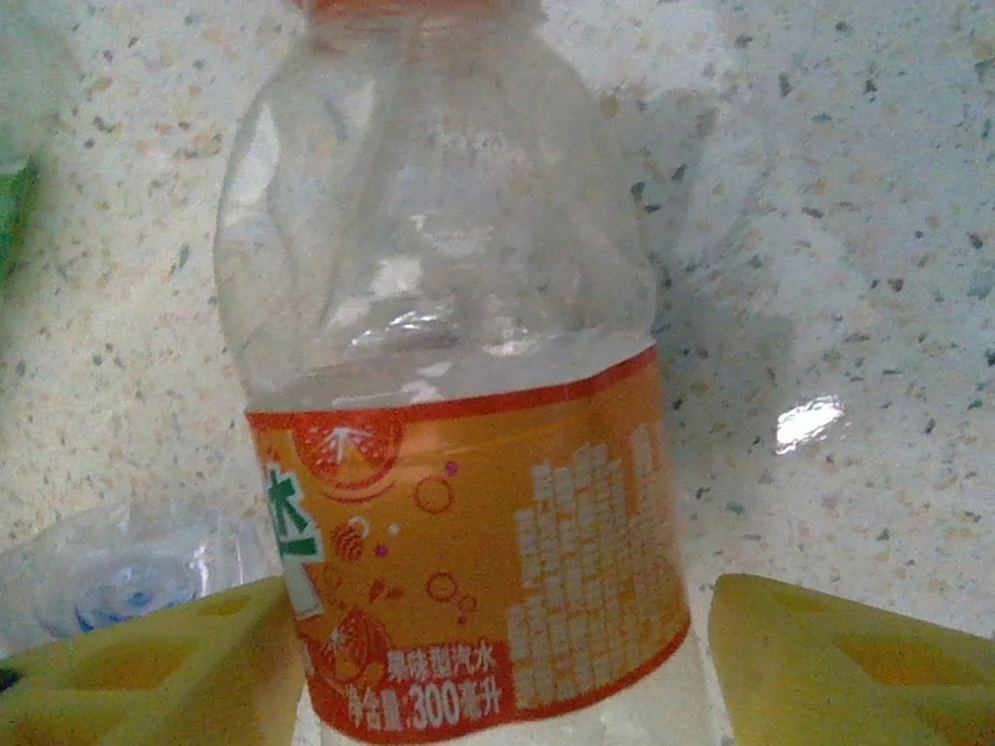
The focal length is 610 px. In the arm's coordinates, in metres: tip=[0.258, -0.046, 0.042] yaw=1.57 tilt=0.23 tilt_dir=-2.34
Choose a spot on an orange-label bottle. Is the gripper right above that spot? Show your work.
Orange-label bottle: at (468, 513)
Spot straight below the gripper: (508, 605)
Error right in the picture: about -0.001 m
Error up in the picture: about 0.026 m
Picture right, in the arm's axes = (cos(yaw), sin(yaw)) = (cos(1.57), sin(1.57)) = (0.001, 1.000)
Picture up, in the arm's axes = (-sin(yaw), cos(yaw)) = (-1.000, 0.001)
Move = error right * picture right + error up * picture up = -0.001 * (0.001, 1.000) + 0.026 * (-1.000, 0.001) = (-0.026, -0.001) m
New position = tip + move = (0.258, -0.046) + (-0.026, -0.001) = (0.232, -0.047) m
Length of the move = sqrt((-0.026)^2 + (-0.001)^2) = 0.026 m
Lined up (within 0.02 m)? 0.026 >= 0.02, so no
